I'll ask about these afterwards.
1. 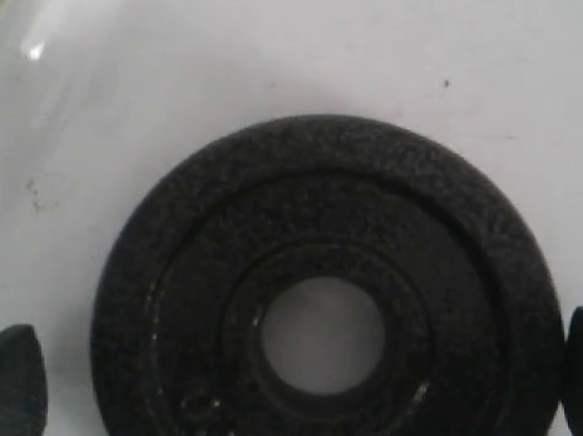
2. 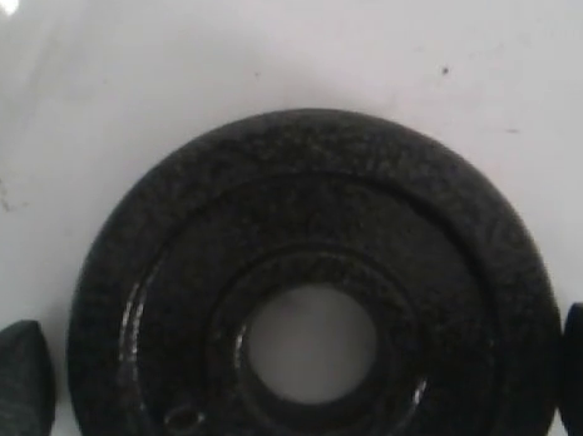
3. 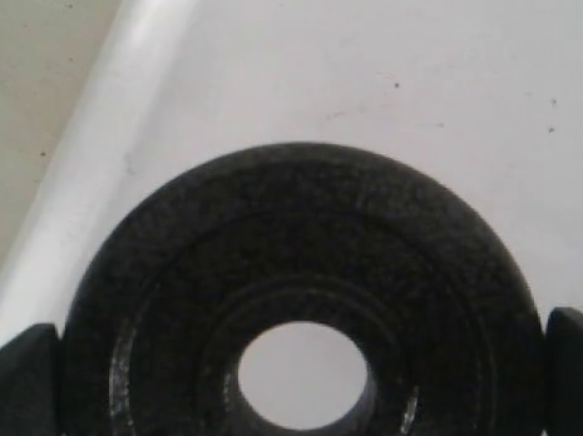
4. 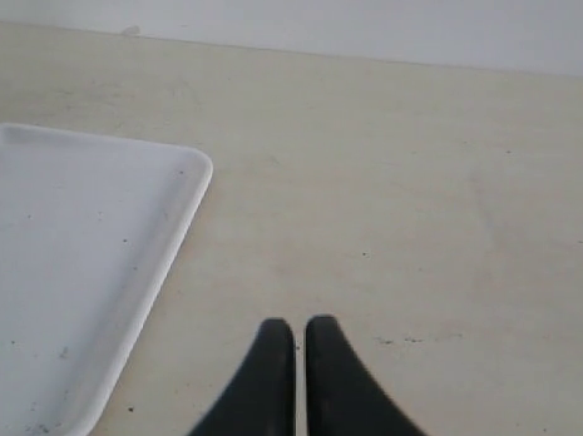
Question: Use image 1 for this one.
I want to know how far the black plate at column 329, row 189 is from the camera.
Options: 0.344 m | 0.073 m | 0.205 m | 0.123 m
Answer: 0.123 m

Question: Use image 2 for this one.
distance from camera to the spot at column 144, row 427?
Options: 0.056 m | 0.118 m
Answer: 0.118 m

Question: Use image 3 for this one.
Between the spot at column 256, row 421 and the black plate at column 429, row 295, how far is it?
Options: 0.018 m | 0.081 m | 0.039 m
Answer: 0.039 m

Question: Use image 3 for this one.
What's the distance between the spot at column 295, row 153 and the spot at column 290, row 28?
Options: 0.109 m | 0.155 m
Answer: 0.109 m

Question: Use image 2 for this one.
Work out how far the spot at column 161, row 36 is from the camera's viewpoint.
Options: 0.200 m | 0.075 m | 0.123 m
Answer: 0.123 m

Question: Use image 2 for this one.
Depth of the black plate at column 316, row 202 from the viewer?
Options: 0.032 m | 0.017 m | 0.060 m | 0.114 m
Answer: 0.114 m

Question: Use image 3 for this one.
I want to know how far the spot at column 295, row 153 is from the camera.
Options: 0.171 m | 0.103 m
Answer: 0.103 m

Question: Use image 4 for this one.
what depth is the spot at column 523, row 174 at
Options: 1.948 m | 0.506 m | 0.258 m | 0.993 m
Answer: 0.506 m

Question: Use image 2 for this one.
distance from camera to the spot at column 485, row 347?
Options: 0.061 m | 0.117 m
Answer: 0.117 m

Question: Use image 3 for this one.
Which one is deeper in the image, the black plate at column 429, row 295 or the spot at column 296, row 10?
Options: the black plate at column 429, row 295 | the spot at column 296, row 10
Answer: the spot at column 296, row 10

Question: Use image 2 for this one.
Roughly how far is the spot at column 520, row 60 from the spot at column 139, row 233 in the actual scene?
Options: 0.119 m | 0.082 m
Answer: 0.082 m

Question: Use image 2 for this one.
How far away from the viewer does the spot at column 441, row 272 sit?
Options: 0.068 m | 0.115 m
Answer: 0.115 m

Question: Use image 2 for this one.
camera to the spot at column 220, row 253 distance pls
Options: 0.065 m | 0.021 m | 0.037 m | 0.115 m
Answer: 0.115 m

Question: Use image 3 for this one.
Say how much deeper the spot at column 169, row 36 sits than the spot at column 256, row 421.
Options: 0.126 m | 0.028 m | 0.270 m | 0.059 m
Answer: 0.126 m

